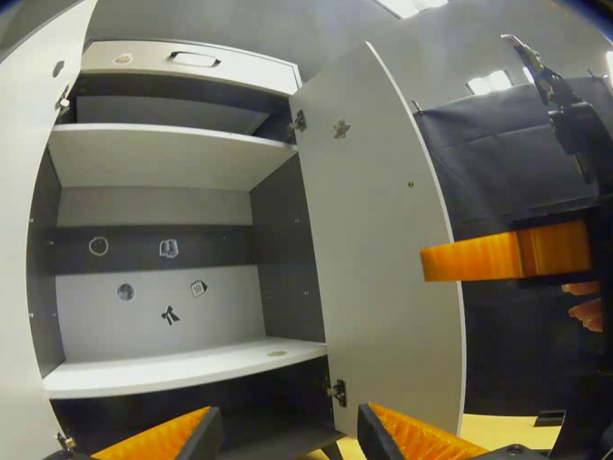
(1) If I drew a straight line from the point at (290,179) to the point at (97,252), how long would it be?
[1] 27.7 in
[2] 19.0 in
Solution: [2] 19.0 in
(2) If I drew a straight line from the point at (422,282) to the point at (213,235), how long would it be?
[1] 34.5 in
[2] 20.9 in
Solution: [2] 20.9 in
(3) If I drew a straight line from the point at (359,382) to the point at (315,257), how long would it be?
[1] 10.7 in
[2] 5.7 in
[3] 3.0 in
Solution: [1] 10.7 in
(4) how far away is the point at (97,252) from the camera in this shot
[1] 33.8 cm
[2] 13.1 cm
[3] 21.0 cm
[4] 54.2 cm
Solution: [4] 54.2 cm
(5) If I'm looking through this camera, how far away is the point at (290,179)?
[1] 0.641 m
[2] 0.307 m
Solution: [1] 0.641 m
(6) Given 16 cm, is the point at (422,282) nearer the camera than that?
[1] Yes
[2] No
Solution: [2] No
